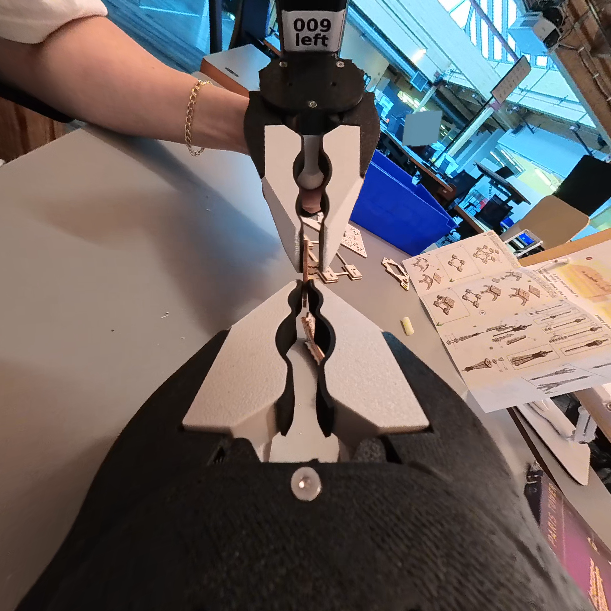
<question>Is the separation between the spot at (359, 595) and the camera under 0.8 in?</question>
<answer>no</answer>
<question>Find the distance between the spot at (546, 239) and the camera. Tell me briefly.</question>
<answer>Depth: 62.3 in.</answer>
<question>What is the depth value of the spot at (392, 326)? Tell me briefly.</question>
<answer>Roughly 13.3 in.</answer>
